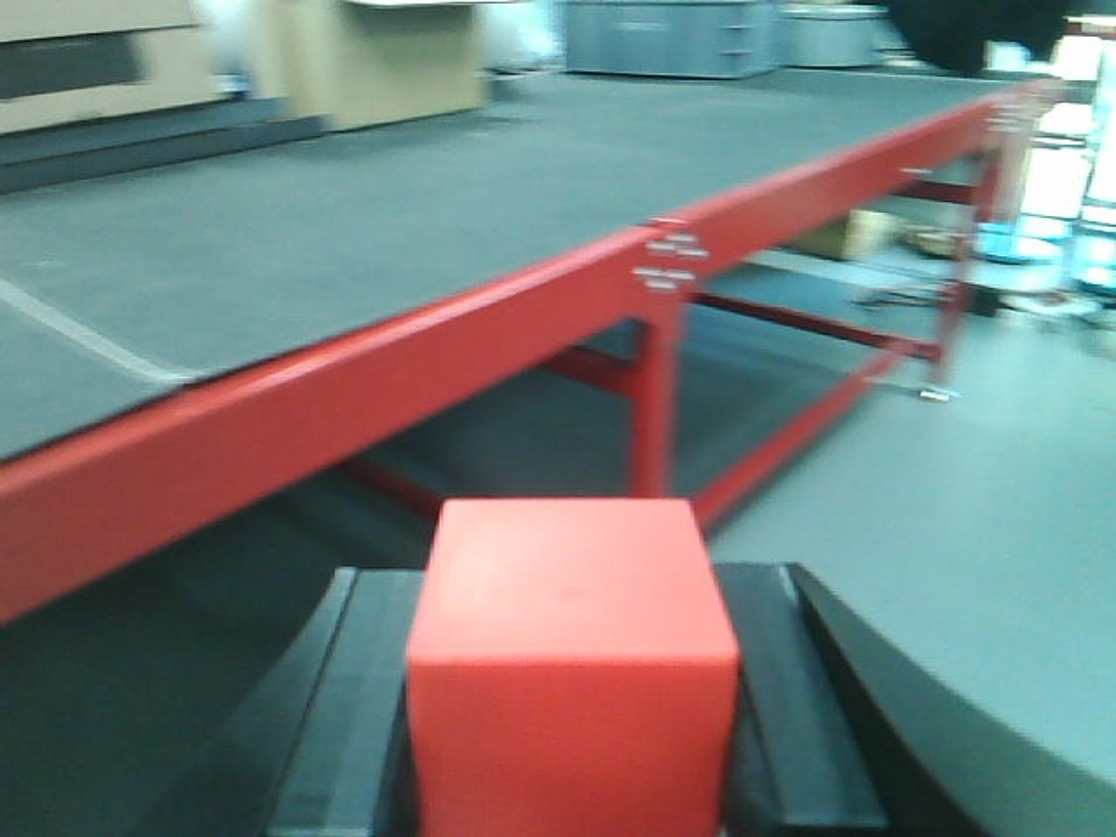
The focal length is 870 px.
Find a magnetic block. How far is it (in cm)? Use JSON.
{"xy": [574, 647], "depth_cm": 8.9}
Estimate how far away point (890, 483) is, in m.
2.029
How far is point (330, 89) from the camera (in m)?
1.585
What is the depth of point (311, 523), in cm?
193.8
